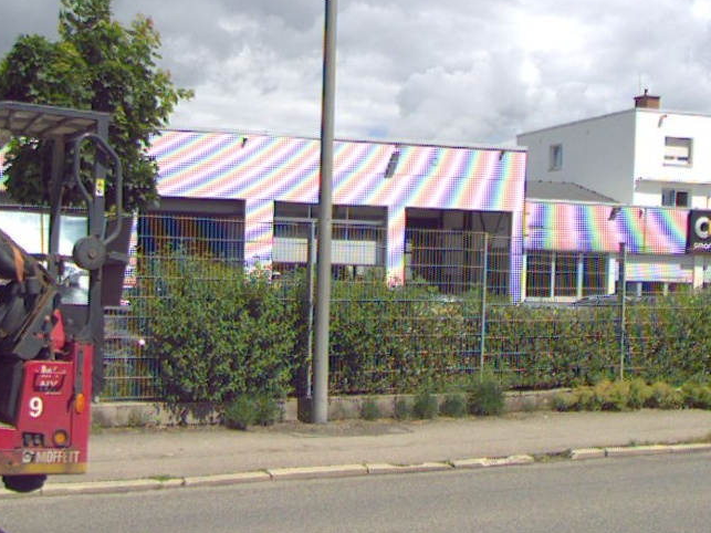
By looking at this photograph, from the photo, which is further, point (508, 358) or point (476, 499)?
point (508, 358)

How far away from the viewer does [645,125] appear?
189ft

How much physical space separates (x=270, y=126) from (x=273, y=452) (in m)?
28.7

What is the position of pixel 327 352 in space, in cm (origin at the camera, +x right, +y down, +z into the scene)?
(-34, 96, 1254)

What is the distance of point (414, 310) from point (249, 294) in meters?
2.28

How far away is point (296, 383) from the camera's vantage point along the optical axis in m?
12.2

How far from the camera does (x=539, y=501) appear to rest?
8.16 m

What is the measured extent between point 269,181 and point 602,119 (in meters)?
27.6

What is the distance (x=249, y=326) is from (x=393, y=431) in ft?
6.21

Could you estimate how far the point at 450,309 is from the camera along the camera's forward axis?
44.5 ft

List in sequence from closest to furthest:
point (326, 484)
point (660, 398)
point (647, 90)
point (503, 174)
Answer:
point (326, 484), point (660, 398), point (503, 174), point (647, 90)

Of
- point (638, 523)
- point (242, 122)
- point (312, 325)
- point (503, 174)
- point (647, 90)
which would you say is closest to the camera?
point (638, 523)

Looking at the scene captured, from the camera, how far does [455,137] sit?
40049mm

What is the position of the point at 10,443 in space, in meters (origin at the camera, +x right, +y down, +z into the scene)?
(-1.79, 0.88, 5.46)

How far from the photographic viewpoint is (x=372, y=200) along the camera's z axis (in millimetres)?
46138

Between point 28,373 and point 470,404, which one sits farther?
point 470,404

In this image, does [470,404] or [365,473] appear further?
[470,404]

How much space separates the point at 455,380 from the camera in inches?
525

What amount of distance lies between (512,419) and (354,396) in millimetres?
1810

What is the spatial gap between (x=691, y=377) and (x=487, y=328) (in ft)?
11.6

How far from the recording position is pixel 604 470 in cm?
1004

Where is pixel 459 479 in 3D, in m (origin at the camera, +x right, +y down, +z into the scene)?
(0.85, 1.72, 9.20)

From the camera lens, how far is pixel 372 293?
505 inches
